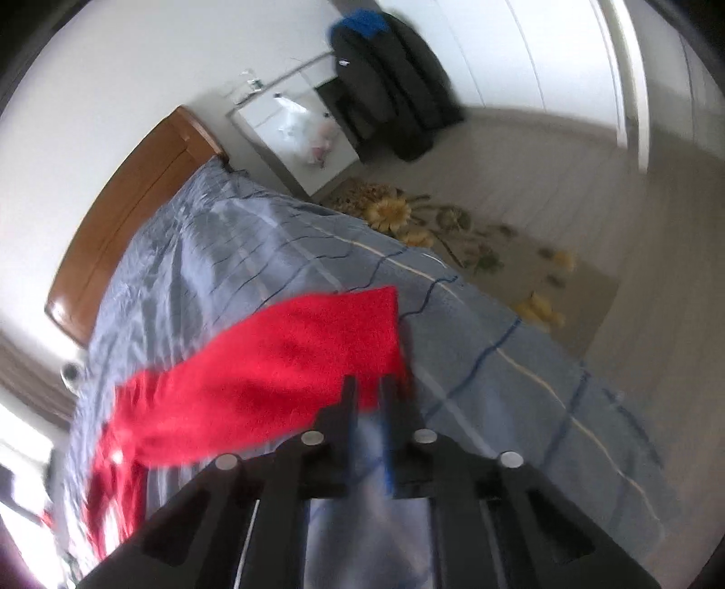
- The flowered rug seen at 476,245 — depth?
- Roughly 33 inches.
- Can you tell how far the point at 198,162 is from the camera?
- Roughly 51 inches.
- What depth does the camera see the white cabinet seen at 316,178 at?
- Roughly 58 inches.
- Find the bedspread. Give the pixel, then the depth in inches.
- 254,254, 12 inches
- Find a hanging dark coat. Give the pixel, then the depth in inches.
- 390,82, 45 inches
